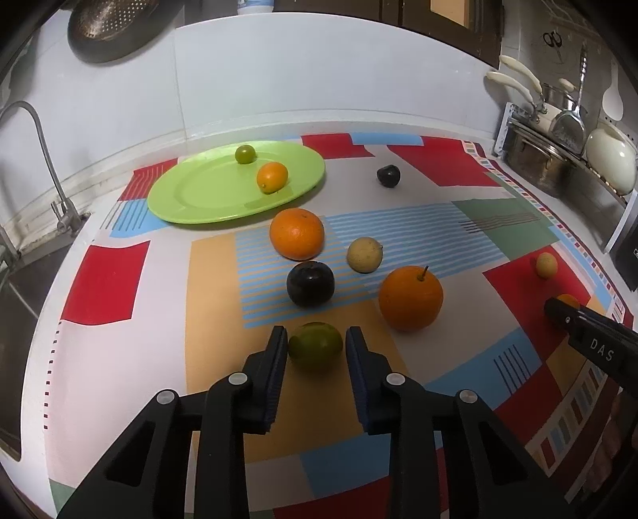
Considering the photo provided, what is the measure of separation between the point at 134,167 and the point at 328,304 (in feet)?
1.324

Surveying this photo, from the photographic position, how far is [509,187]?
0.340m

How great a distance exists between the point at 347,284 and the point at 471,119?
1.868ft

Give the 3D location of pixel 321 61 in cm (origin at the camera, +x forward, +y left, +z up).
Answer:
(29.1, -0.9, 34.0)

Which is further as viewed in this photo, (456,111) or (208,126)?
(456,111)

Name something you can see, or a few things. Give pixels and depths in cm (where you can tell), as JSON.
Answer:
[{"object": "green plate", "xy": [191, 199], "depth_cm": 24.8}, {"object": "patterned cloth", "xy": [119, 288], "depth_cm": 16.3}, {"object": "green lime", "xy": [314, 346], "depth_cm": 11.7}, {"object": "small green fruit", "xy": [244, 153], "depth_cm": 30.1}, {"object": "tan fruit", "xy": [364, 254], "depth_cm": 16.8}, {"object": "faucet", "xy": [40, 132]}]

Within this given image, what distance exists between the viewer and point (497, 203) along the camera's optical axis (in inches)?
11.20

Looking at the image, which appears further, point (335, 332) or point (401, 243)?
point (401, 243)

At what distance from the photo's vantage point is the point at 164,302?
15.8cm

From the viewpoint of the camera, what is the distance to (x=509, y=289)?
0.171 metres

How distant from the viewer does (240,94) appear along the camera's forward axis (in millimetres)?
302

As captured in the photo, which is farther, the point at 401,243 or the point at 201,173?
the point at 201,173

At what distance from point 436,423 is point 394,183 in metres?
0.269

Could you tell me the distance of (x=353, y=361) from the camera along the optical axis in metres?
0.096

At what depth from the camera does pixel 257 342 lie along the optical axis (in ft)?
0.463

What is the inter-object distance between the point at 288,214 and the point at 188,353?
0.385ft

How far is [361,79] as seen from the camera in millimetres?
328

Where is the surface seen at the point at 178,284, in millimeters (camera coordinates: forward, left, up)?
(171, 108, -10)
